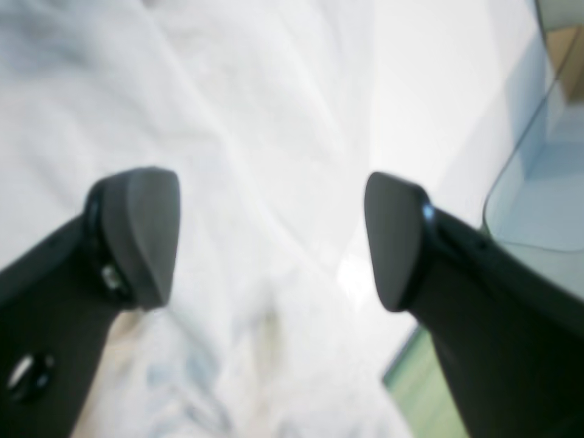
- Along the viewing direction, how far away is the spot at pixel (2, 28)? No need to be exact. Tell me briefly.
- It's roughly 13 centimetres from the lens.
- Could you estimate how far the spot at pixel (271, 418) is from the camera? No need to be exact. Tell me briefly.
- Depth: 27 centimetres.
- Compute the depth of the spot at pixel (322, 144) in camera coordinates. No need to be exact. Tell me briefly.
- 25 centimetres.
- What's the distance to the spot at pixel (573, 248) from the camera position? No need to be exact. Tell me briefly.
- Depth: 40 centimetres.
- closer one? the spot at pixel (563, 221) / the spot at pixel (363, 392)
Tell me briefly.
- The spot at pixel (363, 392) is closer.
